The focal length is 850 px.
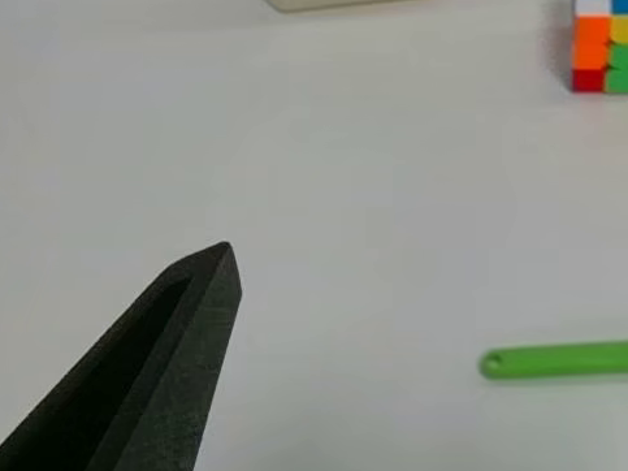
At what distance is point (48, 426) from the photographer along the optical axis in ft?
0.296

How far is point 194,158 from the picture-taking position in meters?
0.498

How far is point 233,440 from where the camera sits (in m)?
0.395

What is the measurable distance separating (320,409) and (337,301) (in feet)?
0.187

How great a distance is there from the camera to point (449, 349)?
0.392 m

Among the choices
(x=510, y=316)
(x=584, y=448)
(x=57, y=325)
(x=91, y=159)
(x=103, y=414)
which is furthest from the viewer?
(x=91, y=159)

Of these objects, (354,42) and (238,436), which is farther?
(354,42)

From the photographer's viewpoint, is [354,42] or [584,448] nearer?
[584,448]

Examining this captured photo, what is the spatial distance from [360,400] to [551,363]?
90mm

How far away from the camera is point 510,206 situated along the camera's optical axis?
0.427 meters

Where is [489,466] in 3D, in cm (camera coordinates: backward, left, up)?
(-35.6, -7.6, -10.1)

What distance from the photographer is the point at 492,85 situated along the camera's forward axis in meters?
0.476

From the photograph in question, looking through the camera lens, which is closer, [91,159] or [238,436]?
[238,436]

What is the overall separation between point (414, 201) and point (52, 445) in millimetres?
366

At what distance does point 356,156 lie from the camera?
47.0 centimetres

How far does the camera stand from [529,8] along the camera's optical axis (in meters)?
0.502

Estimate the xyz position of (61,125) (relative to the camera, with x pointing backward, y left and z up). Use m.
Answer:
(-0.537, 0.142, 0.062)

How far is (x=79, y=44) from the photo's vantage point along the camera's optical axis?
1.876ft

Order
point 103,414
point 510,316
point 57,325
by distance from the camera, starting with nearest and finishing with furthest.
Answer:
point 103,414
point 510,316
point 57,325

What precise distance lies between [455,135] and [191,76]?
169 mm

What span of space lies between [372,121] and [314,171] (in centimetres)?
4.5

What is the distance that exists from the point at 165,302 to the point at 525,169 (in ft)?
1.169

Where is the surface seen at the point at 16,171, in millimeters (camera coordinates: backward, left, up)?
(-524, 164, 35)
